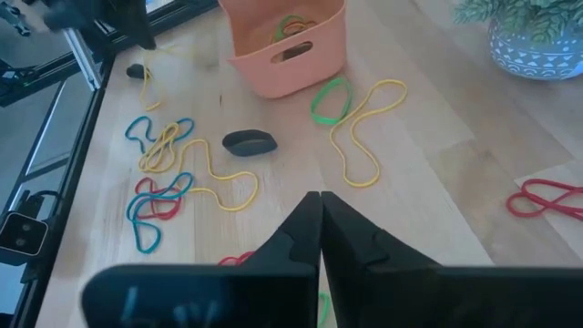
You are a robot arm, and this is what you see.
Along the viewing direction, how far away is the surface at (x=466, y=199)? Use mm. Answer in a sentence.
The range from the camera to the surface at (x=466, y=199) is 233 mm.

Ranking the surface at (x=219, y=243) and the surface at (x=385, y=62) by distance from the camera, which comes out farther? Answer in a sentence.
Depth comparison of the surface at (x=219, y=243) and the surface at (x=385, y=62): the farther is the surface at (x=385, y=62).

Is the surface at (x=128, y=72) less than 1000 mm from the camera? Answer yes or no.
Yes

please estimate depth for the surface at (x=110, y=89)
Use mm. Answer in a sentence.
The surface at (x=110, y=89) is at a depth of 533 mm.

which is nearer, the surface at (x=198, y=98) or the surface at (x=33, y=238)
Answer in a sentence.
Between the surface at (x=33, y=238) and the surface at (x=198, y=98), the nearer to the camera turns out to be the surface at (x=33, y=238).

